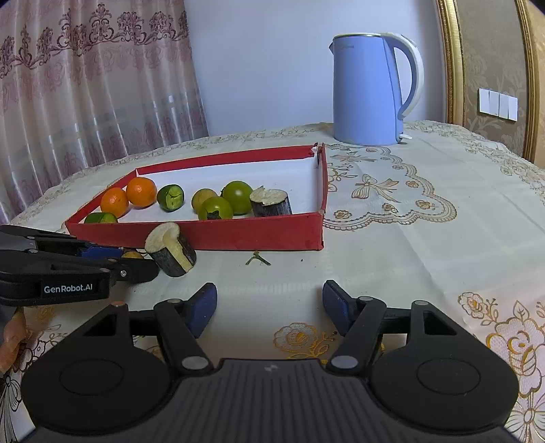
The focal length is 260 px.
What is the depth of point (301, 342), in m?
0.134
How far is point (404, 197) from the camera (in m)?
0.264
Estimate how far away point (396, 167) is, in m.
0.335
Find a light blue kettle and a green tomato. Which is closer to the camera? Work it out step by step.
Light blue kettle: at (370, 111), depth ≈ 42.4 cm
Green tomato: at (237, 193), depth ≈ 25.8 cm
Depths: 25.8 < 42.4
Closer to the camera: green tomato
